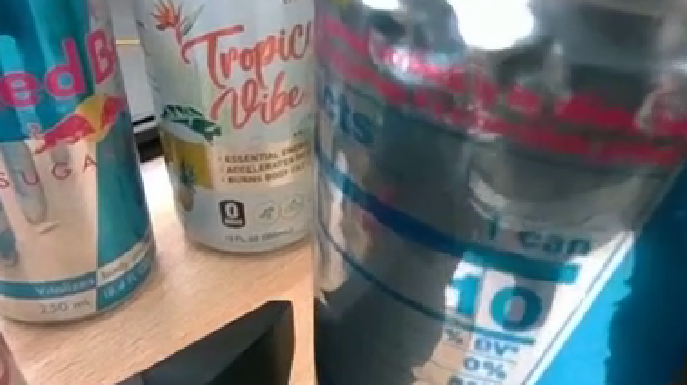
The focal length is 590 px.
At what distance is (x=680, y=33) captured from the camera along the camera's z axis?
48mm

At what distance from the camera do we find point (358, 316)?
0.077 meters

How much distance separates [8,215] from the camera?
166 mm

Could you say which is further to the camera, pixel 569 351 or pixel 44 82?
pixel 44 82

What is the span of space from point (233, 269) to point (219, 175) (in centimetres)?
3.7

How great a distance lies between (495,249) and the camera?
0.062 meters

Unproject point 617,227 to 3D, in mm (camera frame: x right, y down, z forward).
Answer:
(29, 4, 59)

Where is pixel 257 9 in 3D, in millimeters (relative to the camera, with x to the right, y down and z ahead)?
(-23, -49, 165)

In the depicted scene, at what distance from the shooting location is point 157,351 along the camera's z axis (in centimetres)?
18.0

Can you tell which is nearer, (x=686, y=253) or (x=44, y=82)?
(x=686, y=253)

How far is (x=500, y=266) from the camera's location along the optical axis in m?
0.062

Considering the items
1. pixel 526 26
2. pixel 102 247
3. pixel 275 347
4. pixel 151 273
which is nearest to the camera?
pixel 526 26

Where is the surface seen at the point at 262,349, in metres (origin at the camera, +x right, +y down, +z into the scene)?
(-0.012, 0.024, 0.091)

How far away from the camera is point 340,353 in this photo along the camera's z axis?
0.274 feet

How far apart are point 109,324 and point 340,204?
141 millimetres

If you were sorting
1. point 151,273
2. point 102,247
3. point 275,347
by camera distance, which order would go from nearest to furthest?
point 275,347
point 102,247
point 151,273

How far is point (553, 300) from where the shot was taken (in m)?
0.063

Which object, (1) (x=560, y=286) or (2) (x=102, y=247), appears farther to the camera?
(2) (x=102, y=247)

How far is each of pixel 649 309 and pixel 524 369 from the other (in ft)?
0.054

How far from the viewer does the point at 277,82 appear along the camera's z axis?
179mm

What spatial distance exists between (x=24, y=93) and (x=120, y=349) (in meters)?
0.077

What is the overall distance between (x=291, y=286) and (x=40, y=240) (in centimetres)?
7.5
